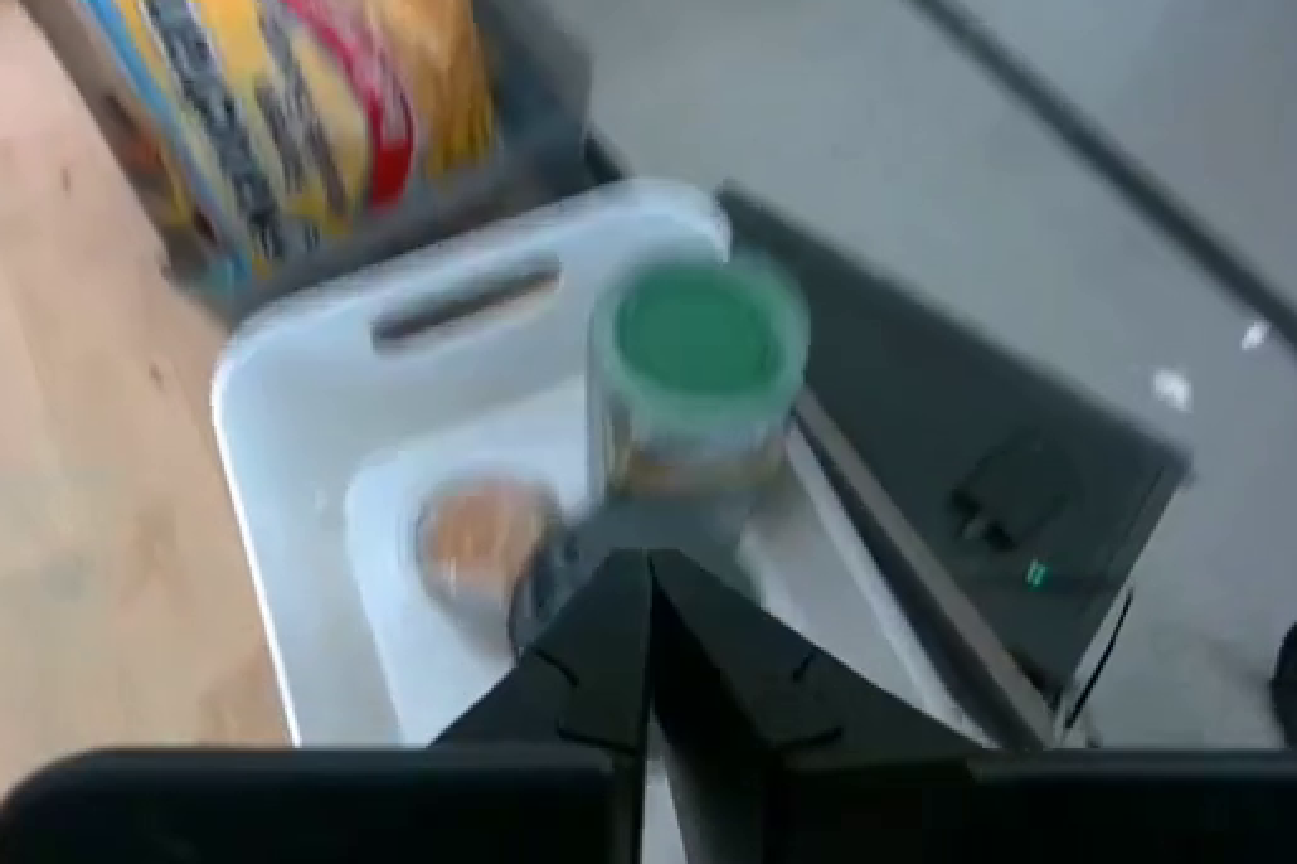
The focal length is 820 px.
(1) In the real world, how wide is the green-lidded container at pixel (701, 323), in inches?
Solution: roughly 1.7 in
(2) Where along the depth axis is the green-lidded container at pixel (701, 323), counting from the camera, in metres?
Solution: 0.169 m.
